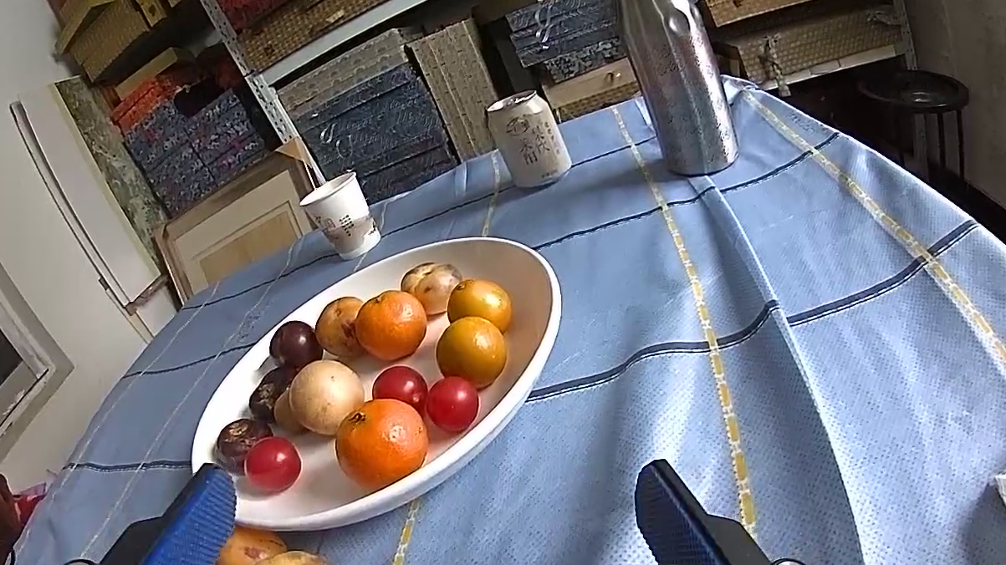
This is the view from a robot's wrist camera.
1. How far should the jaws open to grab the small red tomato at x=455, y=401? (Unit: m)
0.025m
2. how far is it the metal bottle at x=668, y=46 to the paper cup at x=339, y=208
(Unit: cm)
37.3cm
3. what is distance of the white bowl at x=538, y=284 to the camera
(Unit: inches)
11.8in
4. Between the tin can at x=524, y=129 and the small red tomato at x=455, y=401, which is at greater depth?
the tin can
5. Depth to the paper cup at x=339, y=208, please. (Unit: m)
0.550m
